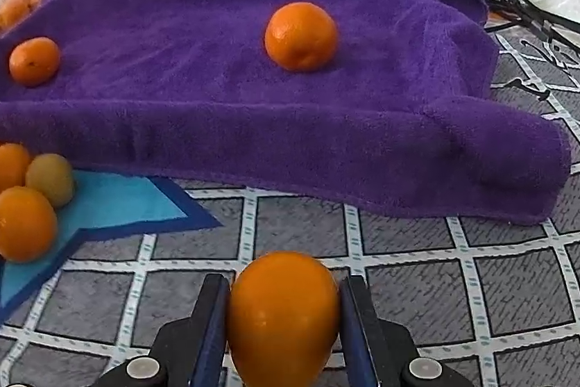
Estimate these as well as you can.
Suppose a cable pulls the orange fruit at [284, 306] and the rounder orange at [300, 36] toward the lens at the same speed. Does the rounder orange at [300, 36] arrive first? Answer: no
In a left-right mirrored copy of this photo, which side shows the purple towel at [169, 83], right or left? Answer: right
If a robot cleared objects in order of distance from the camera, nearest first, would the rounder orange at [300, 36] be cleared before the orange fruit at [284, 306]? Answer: no
